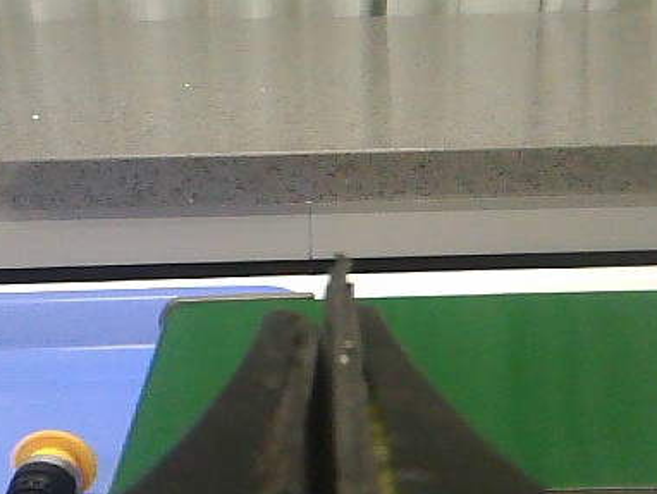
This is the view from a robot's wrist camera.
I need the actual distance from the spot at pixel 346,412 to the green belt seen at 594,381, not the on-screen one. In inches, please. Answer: 12.6 in.
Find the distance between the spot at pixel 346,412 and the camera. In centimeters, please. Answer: 8.4 cm.
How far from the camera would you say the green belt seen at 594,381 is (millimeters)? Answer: 380 mm.
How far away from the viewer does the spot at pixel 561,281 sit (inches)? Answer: 24.3 in.
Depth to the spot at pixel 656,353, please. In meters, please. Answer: 0.398 m.
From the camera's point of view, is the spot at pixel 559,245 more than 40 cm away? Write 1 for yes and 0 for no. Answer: 1
